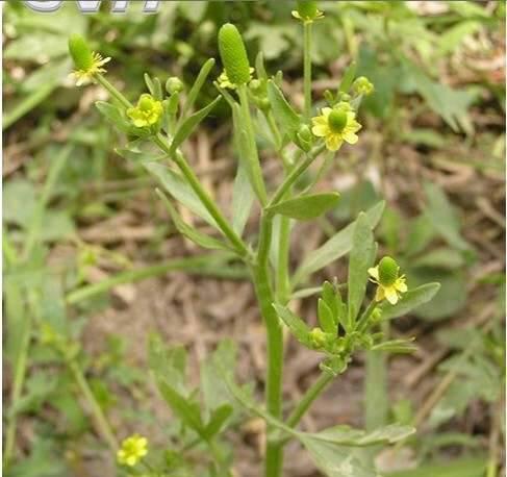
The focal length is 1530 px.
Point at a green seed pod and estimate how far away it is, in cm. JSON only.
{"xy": [233, 54], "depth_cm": 26.1}
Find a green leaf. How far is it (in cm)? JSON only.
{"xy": [359, 265], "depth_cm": 27.1}
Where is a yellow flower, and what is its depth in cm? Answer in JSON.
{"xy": [336, 126], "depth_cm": 25.1}
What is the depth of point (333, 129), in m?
0.251
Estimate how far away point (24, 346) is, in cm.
38.7
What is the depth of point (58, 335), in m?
0.385
